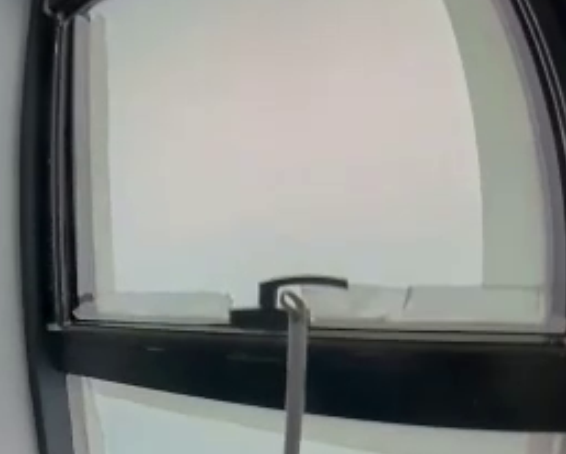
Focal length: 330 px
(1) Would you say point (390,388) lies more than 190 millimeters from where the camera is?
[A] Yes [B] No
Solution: A
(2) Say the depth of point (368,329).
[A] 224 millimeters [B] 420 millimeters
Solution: B
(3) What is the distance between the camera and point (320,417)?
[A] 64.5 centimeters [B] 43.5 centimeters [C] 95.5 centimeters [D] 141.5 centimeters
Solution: B
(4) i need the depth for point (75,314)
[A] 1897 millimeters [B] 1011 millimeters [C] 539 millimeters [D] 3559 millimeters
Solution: C
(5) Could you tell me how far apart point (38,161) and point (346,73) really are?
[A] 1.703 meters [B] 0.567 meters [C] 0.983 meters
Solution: B
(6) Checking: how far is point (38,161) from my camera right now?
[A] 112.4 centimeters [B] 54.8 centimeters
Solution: B
